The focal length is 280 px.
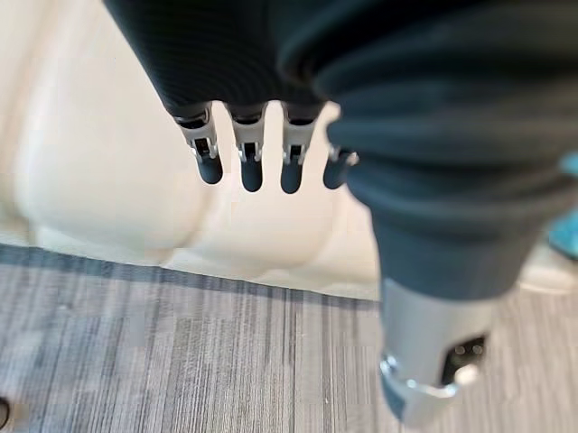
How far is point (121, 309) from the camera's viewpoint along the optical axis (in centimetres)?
54.7

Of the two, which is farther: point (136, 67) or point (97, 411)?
point (97, 411)

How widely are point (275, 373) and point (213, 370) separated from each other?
157 mm

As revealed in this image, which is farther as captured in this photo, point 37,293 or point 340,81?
point 37,293

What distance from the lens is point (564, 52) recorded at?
0.122 feet

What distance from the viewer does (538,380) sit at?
1.331 m

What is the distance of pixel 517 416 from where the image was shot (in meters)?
1.194

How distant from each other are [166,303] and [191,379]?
16.8 centimetres

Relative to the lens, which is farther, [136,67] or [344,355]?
[344,355]

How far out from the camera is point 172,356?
583 millimetres

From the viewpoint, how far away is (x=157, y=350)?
1.869 ft

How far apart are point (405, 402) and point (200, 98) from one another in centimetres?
9.7

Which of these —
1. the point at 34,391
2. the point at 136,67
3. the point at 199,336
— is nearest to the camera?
the point at 136,67

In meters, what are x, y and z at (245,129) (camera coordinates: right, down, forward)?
(-0.025, -0.053, 0.142)

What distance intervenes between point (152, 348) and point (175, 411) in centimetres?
13.6

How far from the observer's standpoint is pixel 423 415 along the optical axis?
0.226ft

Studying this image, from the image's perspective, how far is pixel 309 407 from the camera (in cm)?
73.6

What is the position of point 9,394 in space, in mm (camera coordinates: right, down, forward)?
(-452, 254, 439)

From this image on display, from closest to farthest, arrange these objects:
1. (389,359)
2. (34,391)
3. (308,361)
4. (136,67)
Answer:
(389,359) → (136,67) → (34,391) → (308,361)

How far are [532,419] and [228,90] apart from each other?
1.823 metres

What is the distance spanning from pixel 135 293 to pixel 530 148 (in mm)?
645

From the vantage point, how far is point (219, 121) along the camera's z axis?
30.1cm

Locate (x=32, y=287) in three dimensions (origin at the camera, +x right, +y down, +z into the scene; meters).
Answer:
(-0.448, 0.090, 0.481)
